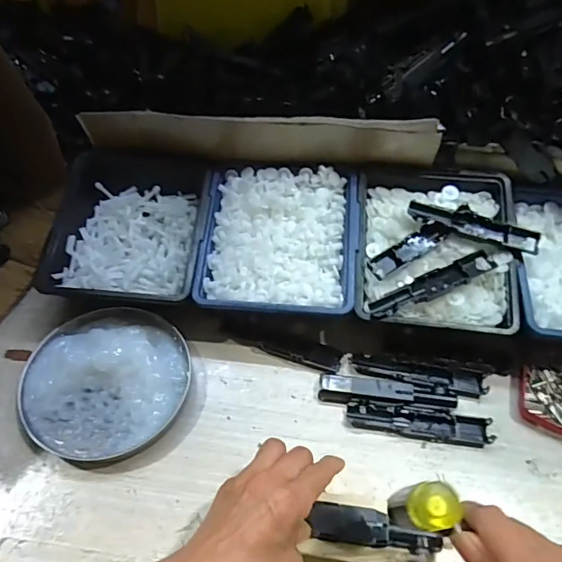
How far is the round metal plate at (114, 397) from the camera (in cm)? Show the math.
Edges: (17, 387), (189, 387)
Actual span: about 15.3 cm
Apparent span = 189 - 17 = 172 px
Focal length: about 470 px
Distance = focal length * actual span / apparent span = 470 * 15.3 / 172 = 41.8 cm
